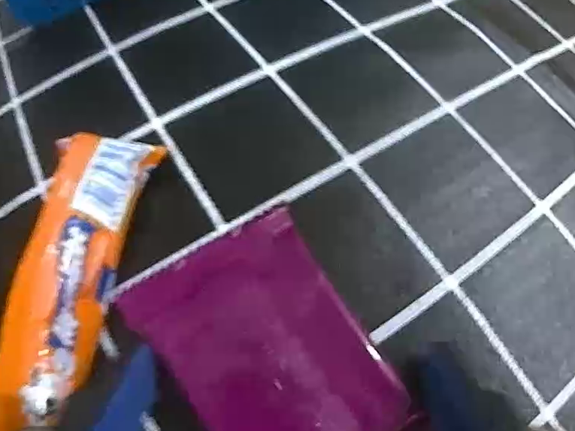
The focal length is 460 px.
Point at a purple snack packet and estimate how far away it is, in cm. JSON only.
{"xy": [300, 406], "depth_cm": 10.4}
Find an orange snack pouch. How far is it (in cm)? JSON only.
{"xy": [49, 332], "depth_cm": 9.6}
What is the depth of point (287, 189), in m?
0.140
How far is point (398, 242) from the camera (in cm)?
13.3
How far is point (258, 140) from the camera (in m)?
0.149
